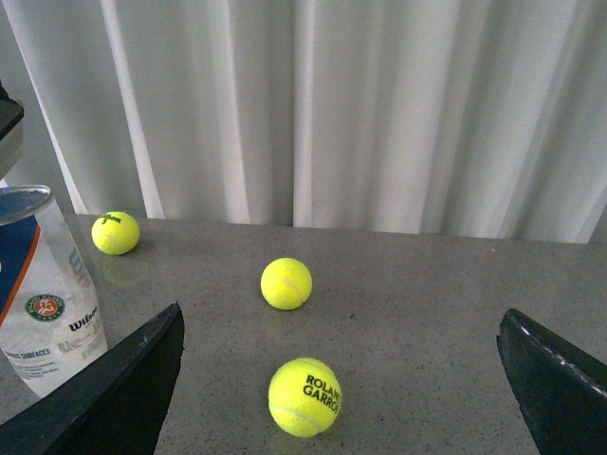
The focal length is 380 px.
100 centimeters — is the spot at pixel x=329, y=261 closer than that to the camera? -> Yes.
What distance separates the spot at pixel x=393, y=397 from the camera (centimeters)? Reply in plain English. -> Seen from the camera, the spot at pixel x=393, y=397 lies at a depth of 39.4 centimeters.
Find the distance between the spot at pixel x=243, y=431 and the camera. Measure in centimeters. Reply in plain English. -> The distance from the camera to the spot at pixel x=243, y=431 is 35.8 centimeters.
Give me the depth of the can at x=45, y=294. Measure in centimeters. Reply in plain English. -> The distance from the camera to the can at x=45, y=294 is 28.4 centimeters.
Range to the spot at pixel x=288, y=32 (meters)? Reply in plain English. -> The distance between the lens and the spot at pixel x=288, y=32 is 0.555 meters.
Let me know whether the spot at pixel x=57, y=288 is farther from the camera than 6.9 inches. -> Yes.
